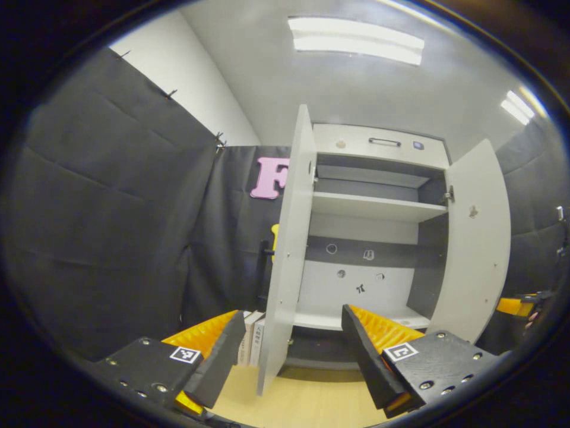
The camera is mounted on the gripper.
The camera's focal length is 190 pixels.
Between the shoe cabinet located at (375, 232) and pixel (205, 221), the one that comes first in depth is the shoe cabinet located at (375, 232).
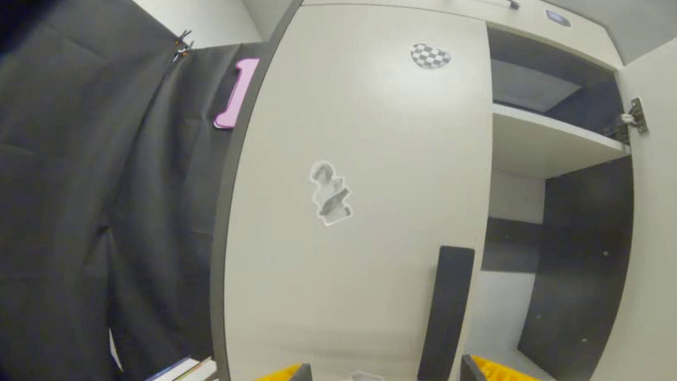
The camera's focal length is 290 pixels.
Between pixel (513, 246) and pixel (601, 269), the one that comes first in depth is pixel (601, 269).
